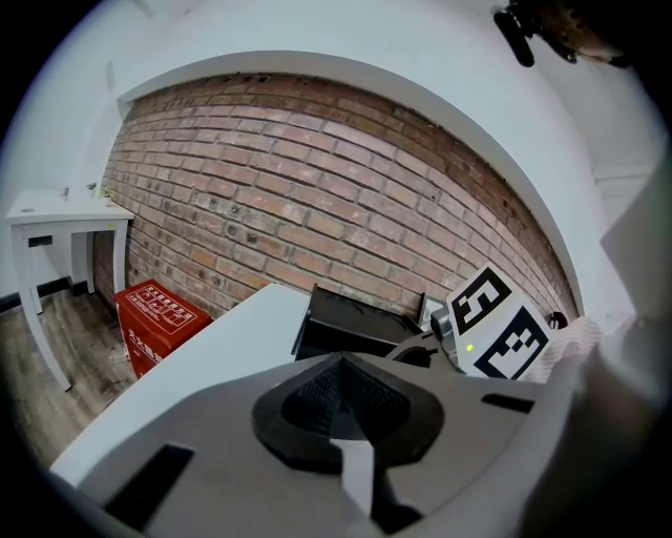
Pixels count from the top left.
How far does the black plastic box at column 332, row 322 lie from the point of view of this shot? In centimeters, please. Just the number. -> 22.4
